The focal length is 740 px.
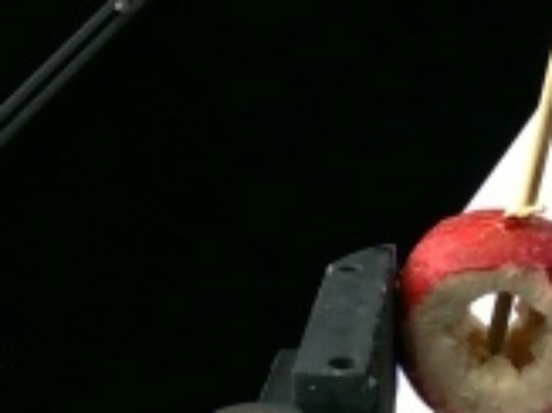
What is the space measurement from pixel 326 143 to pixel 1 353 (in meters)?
0.618

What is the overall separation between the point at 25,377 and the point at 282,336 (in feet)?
1.312

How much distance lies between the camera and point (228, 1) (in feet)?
4.323

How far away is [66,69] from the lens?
122.2cm

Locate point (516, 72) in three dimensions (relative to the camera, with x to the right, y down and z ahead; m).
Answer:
(0.484, -0.272, 1.443)

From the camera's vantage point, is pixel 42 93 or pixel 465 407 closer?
pixel 465 407

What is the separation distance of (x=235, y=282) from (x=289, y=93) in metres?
0.346

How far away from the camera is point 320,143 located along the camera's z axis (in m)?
1.347

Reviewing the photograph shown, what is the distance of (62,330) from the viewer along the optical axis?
122.4 centimetres

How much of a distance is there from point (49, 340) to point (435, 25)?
0.877 m

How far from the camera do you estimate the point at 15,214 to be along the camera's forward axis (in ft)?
3.986

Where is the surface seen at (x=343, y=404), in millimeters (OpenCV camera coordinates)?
(7, 19, 72)

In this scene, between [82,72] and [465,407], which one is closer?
[465,407]

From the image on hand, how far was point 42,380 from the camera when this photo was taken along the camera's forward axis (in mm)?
1212

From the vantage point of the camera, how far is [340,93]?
136.3cm

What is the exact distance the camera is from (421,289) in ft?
0.305

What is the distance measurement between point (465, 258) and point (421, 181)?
52.05 inches

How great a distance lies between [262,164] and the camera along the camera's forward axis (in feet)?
4.326

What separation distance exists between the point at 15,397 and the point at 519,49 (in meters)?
1.098

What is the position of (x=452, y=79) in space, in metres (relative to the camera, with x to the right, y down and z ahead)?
(0.344, -0.248, 1.415)
